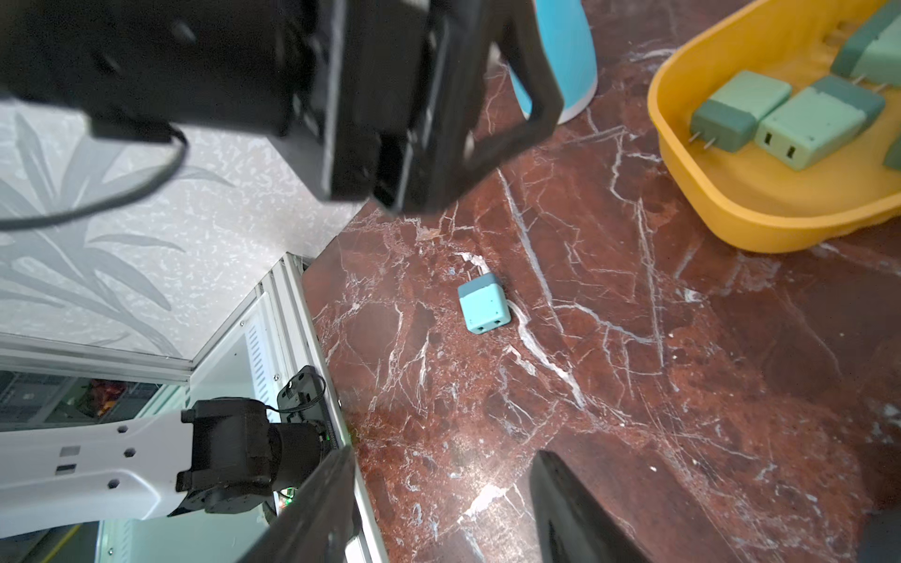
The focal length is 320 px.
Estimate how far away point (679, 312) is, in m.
0.246
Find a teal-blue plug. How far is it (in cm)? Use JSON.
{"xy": [483, 301], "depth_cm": 30.4}
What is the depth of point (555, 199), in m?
0.330
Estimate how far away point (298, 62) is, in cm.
8.2
